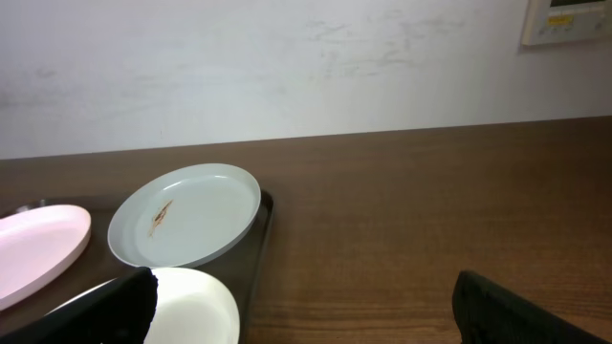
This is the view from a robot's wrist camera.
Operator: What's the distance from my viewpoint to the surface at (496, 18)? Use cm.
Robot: Approximately 51.1 centimeters
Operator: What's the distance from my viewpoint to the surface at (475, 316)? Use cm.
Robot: Approximately 8.3 centimeters
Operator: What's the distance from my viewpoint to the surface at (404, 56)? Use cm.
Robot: Approximately 54.8 centimeters
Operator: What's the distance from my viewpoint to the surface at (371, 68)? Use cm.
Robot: Approximately 56.2 centimeters
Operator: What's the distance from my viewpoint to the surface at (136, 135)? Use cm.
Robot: Approximately 65.2 centimeters
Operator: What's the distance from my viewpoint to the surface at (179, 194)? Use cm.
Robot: Approximately 44.6 centimeters
